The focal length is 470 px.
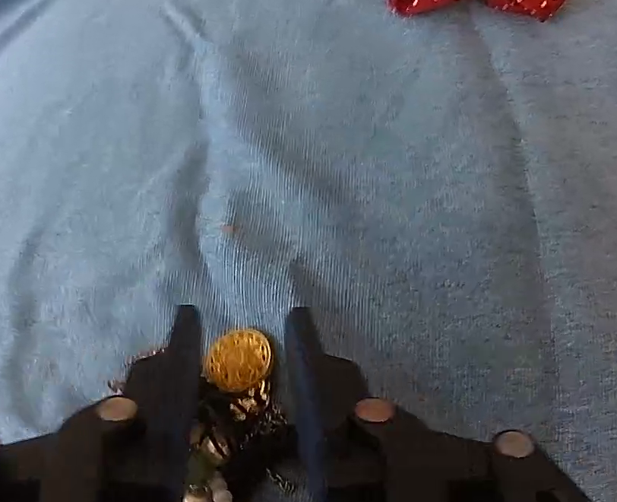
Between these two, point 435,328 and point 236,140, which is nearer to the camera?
point 435,328

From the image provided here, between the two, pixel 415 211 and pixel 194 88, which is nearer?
pixel 415 211

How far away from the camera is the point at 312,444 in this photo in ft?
0.27

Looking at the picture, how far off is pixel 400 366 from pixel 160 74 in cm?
21.0

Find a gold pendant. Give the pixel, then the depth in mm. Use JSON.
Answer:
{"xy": [238, 360], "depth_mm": 164}

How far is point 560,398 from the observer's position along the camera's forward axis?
0.422 feet

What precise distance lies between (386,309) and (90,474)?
0.381 ft

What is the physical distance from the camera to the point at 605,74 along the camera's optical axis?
163 millimetres

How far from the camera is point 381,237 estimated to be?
17.1 centimetres

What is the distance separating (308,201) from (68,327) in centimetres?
12.6

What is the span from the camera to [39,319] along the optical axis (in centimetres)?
20.6

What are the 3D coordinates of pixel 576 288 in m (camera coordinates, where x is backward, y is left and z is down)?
(-0.140, -0.092, 0.015)

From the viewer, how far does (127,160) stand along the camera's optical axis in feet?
0.76

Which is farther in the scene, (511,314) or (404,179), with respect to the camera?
(404,179)

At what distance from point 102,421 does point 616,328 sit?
150mm

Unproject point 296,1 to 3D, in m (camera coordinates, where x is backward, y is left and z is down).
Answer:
(-0.241, 0.003, -0.142)

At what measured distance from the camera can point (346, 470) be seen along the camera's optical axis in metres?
0.08

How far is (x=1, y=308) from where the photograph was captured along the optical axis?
0.22 m
